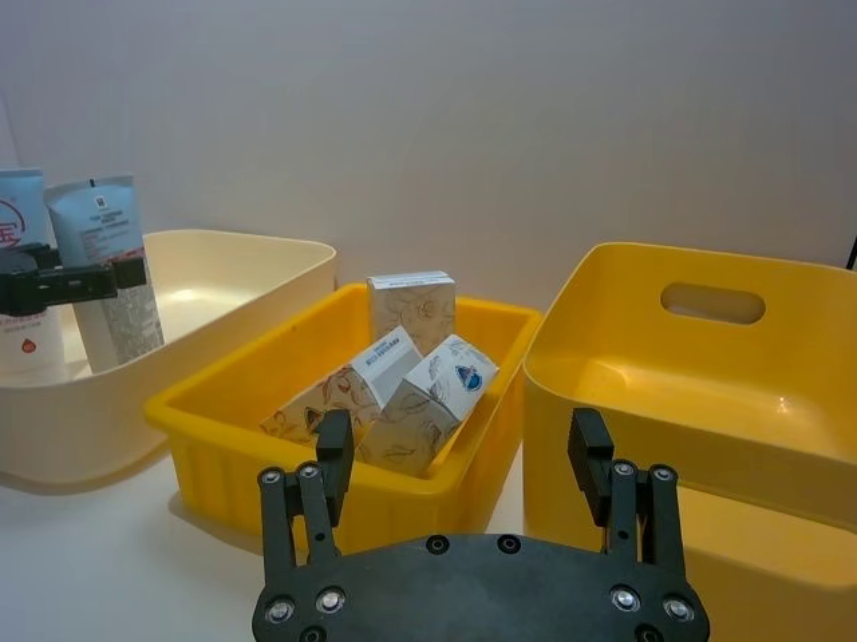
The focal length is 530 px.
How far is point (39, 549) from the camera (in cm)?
28.2
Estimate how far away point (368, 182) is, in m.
0.531
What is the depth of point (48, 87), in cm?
65.6
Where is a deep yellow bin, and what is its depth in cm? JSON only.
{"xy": [715, 360], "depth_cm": 45.1}
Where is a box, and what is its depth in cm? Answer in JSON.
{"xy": [415, 301], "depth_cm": 38.3}
